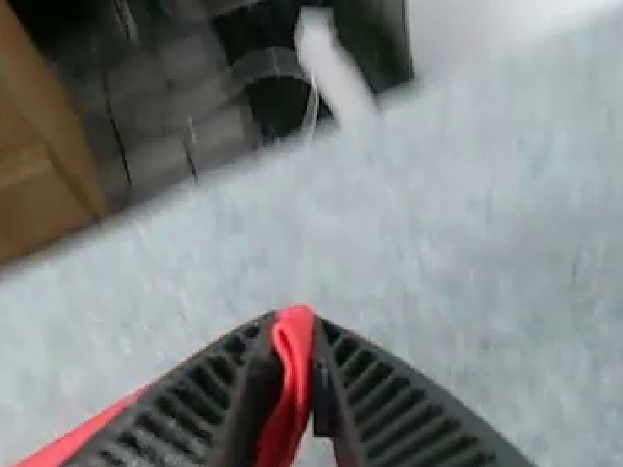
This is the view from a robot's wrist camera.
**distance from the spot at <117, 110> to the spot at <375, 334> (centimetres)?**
Looks like 148.7 cm.

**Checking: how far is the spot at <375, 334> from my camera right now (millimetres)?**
Somewhere near 386 mm.

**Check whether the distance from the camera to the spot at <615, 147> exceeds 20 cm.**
Yep.

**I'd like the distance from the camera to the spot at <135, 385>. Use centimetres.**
It's roughly 40.9 cm from the lens.

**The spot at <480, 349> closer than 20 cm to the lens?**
Nope.

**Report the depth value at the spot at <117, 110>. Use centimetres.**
The spot at <117, 110> sits about 175.6 cm away.

